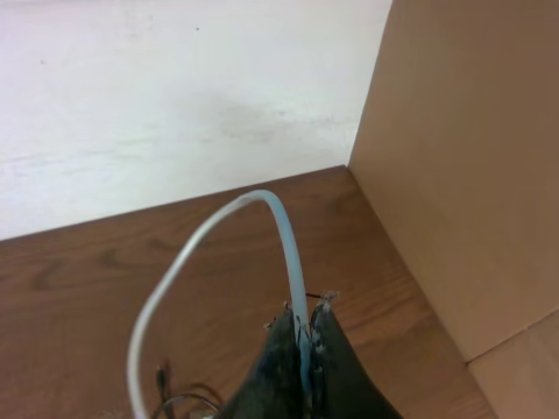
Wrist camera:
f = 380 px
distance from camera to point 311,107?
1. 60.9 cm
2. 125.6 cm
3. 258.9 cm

1

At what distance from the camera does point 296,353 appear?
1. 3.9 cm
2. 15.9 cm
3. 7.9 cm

3

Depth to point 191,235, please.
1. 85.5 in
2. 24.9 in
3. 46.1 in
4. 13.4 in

2

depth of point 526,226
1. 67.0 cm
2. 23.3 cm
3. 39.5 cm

3

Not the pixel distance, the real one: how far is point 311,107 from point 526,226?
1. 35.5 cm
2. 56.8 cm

1

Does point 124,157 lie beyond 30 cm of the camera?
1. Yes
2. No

1

